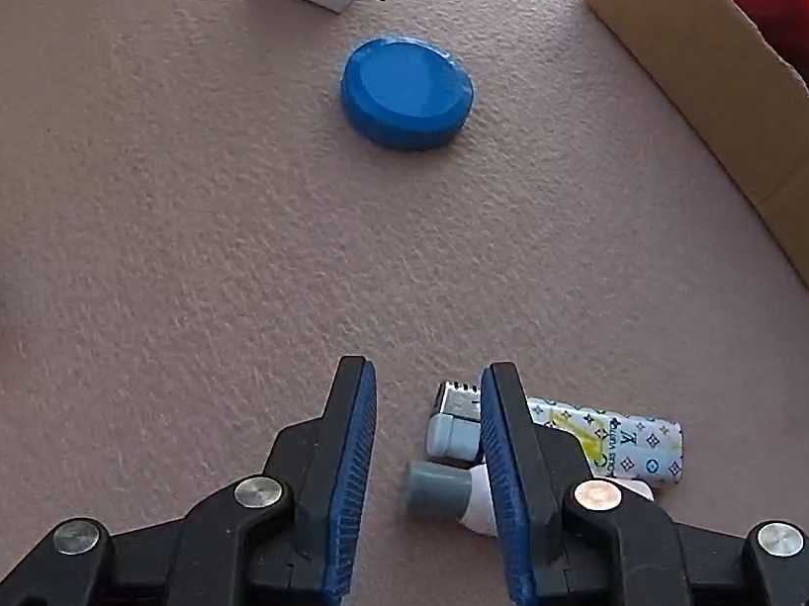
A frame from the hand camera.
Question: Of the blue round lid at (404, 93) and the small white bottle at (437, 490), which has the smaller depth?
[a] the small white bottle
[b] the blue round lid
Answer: a

